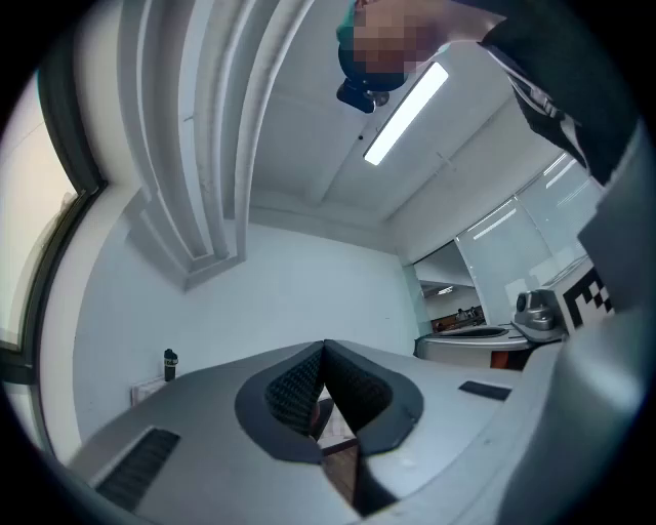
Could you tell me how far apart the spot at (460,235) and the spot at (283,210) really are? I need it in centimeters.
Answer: around 254.9 centimeters
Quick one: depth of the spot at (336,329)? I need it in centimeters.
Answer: around 151.1 centimeters
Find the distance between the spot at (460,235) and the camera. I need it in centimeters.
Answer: around 181.8 centimeters
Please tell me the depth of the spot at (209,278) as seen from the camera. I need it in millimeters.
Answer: around 1211 millimeters
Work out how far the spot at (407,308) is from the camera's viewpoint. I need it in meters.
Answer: around 2.075 meters
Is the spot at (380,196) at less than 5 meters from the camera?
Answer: yes
